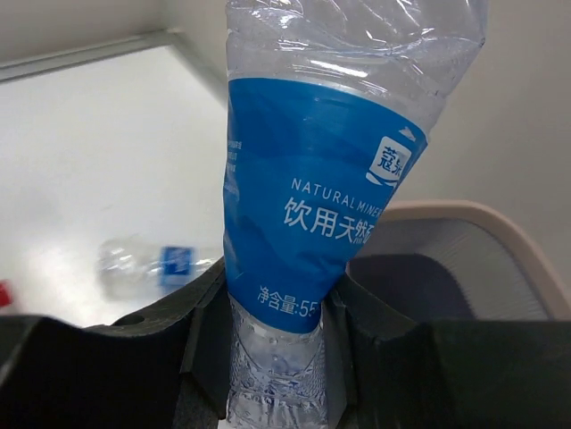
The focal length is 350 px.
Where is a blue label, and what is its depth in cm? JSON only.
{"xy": [319, 156], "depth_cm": 8.3}
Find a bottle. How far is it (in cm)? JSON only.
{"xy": [340, 84], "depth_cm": 8.0}
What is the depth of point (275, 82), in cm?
8.3
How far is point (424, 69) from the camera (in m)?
0.082
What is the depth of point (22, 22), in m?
0.642
